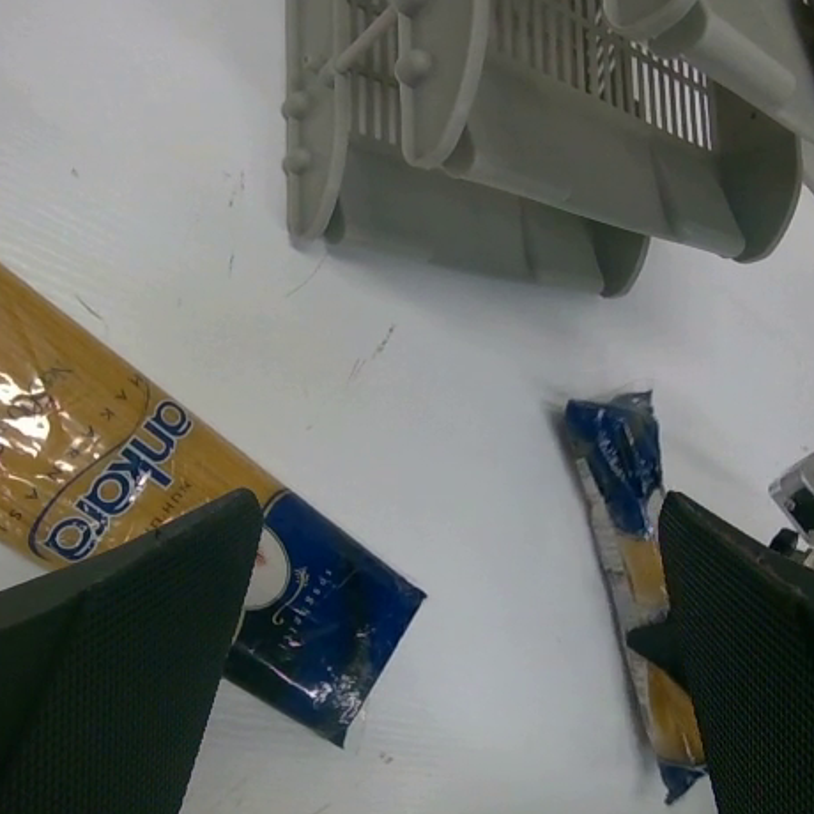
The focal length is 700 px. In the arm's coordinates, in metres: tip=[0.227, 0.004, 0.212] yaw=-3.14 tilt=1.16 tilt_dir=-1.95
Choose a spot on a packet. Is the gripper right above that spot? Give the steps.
Packet: at (48, 441)
Spot straight below the gripper: (168, 504)
Gap right in the image ≈ -0.052 m
Gap up in the image ≈ 0.022 m
Image right, in the arm's axes = (cos(yaw), sin(yaw)) = (cos(-3.14), sin(-3.14)) = (-1.000, -0.002)
Image up, in the arm's axes = (-sin(yaw), cos(yaw)) = (0.002, -1.000)
Move = gap right × image right + gap up × image up = -0.052 × (-1.000, -0.002) + 0.022 × (0.002, -1.000) = (0.052, -0.022) m
Target = tip + move = (0.227, 0.004) + (0.052, -0.022) = (0.279, -0.018) m
Distance to move = √(0.052² + (-0.022)²) = 0.056 m
Lined up (within 0.02 m)? 0.056 ≥ 0.02, so no
